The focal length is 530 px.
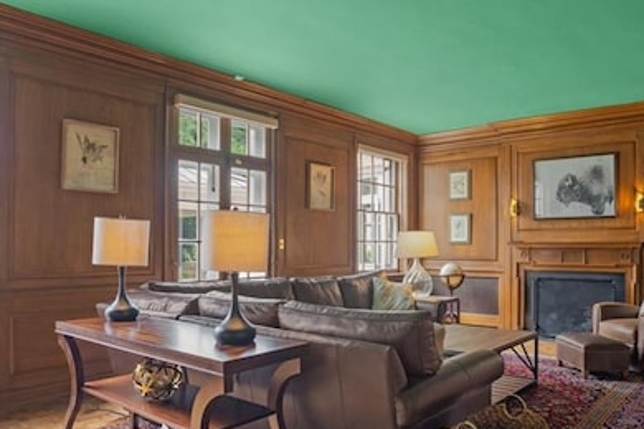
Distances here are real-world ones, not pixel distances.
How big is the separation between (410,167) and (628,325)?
3830mm

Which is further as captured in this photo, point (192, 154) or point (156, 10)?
point (192, 154)

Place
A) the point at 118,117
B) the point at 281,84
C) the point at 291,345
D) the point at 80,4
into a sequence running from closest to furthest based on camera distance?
the point at 291,345, the point at 80,4, the point at 118,117, the point at 281,84

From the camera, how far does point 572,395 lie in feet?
12.1

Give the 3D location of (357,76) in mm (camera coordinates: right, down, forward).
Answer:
(347, -1282, 5060)

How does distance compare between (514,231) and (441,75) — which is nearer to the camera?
(441,75)

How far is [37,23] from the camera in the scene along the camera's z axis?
3.95 metres

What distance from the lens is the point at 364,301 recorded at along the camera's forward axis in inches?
187

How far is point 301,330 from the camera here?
7.74 ft

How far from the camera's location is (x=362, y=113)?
21.2ft

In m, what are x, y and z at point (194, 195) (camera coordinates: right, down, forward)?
(-1.16, -0.16, 5.04)

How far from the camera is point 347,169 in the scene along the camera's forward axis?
6581 millimetres

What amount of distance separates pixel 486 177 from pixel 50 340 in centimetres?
532

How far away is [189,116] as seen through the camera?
510 cm

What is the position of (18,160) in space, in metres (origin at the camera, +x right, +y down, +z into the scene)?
(-2.09, -0.36, 3.94)

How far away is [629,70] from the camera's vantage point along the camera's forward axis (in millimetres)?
4621

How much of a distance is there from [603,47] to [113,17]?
367 cm

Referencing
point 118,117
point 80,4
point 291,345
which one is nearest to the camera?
point 291,345

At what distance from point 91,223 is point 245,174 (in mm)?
1642

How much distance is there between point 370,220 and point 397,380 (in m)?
5.18

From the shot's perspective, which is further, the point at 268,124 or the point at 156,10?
the point at 268,124

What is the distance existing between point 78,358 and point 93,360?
4.60ft

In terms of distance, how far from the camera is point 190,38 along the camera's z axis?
4279mm
